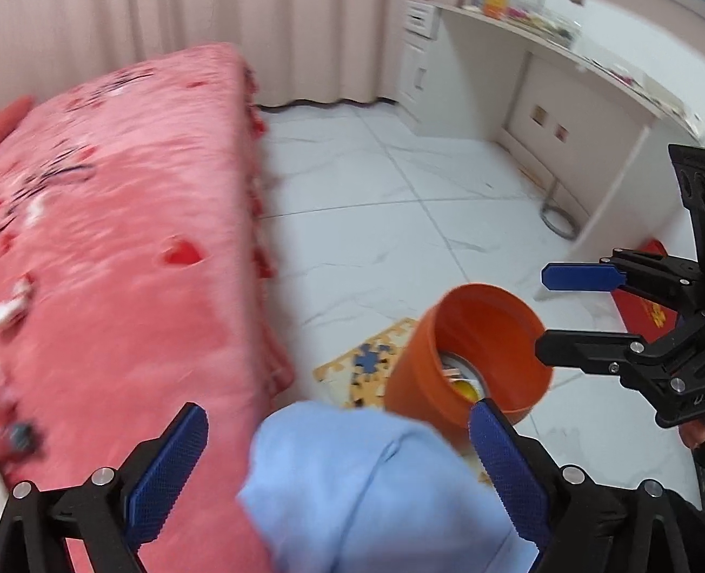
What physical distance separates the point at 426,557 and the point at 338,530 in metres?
0.058

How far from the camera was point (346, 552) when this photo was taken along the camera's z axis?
15.3 centimetres

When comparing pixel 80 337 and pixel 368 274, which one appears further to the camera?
pixel 368 274

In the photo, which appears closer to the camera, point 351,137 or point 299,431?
point 299,431

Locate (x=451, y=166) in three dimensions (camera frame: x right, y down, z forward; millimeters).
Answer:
(454, -556, 1409)

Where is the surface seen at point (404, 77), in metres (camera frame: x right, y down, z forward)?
(0.278, -1.086, 1.456)

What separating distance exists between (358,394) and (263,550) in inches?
21.51

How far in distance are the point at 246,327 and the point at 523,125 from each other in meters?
1.801

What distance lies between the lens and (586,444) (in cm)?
68.2

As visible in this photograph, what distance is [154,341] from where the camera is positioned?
238 mm

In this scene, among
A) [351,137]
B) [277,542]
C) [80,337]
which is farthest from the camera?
[351,137]

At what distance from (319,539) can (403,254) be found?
0.922 m

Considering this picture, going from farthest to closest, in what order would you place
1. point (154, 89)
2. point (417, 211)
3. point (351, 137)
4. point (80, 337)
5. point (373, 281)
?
1. point (351, 137)
2. point (417, 211)
3. point (373, 281)
4. point (154, 89)
5. point (80, 337)

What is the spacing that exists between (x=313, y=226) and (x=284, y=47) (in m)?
1.085

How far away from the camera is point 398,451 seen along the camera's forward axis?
21.4cm

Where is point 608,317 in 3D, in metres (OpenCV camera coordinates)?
(0.953, 0.084, 0.962)

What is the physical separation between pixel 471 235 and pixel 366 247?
0.392 meters

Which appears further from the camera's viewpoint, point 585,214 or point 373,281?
point 585,214

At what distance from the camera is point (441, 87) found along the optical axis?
1349mm

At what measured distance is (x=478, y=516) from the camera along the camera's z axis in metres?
0.166

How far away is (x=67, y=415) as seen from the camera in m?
0.176

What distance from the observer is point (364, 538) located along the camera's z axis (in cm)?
15.7

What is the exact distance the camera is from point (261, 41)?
1.281 meters
